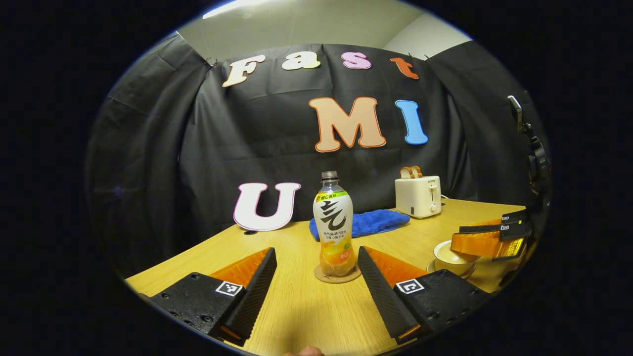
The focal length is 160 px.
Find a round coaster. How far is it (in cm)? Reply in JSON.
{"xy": [326, 278], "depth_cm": 22.8}
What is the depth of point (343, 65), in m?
0.807
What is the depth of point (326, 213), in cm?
21.9
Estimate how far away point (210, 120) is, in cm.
65.4
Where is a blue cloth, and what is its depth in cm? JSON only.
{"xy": [377, 221], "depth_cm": 47.5}
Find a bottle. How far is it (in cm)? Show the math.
Pixel: (333, 209)
Opposite edges: (316, 225), (352, 222)
Size in pixels = sqrt((352 - 316)^2 + (225 - 222)^2) = 36 px
Physical size: about 5.3 cm
Depth = focal length * physical size / size in pixels = 160 * 5.3 / 36 = 23.6 cm
